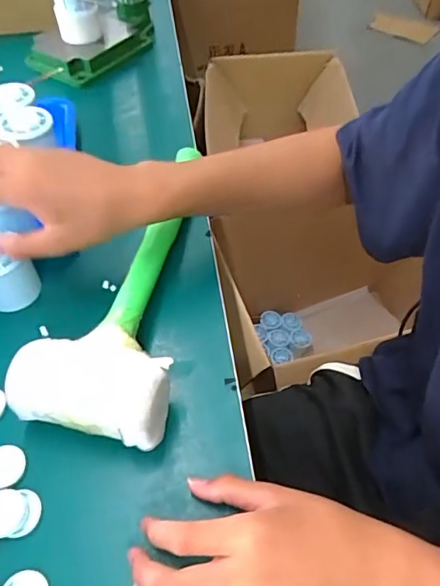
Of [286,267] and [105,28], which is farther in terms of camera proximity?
[286,267]

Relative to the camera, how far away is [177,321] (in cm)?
44.5

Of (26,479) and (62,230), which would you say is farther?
(62,230)

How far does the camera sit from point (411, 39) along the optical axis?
2.110 m

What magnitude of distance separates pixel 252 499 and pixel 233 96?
49.15 inches

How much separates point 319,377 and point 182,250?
232 mm

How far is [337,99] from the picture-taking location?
4.742 feet

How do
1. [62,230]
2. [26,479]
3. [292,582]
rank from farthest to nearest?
1. [62,230]
2. [26,479]
3. [292,582]

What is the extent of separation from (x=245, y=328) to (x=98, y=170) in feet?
1.409

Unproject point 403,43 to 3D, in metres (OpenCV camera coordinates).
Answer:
(0.774, -1.045, 2.098)

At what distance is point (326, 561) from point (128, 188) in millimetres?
307

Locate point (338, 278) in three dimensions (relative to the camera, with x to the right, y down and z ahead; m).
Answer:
(0.314, -0.036, 1.280)

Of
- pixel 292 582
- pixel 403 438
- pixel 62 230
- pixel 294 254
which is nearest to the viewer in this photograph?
pixel 292 582

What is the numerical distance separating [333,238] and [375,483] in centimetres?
84.0

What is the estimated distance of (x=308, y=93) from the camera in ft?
4.536

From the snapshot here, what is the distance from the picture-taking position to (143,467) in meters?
0.359

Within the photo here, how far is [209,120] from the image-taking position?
1398mm

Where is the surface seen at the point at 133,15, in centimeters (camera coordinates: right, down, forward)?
(-12.8, -40.8, 74.8)

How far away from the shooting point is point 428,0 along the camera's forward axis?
205.4cm

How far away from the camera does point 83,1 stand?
0.671 meters

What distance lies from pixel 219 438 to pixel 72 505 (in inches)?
4.61

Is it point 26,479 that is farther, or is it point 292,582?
point 26,479

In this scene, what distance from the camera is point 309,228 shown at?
117.9cm
